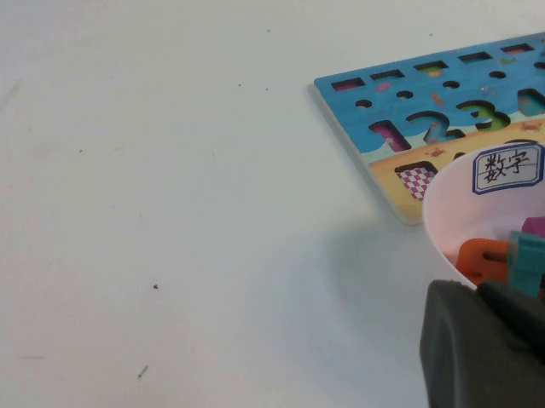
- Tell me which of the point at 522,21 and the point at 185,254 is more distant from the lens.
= point at 522,21
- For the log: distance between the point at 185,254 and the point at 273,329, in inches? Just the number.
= 3
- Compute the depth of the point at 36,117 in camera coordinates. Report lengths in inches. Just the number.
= 17
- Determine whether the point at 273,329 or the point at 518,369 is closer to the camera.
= point at 518,369
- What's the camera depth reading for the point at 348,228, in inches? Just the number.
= 12
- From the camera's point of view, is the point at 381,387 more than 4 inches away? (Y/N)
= Y
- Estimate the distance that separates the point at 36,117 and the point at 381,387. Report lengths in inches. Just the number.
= 14
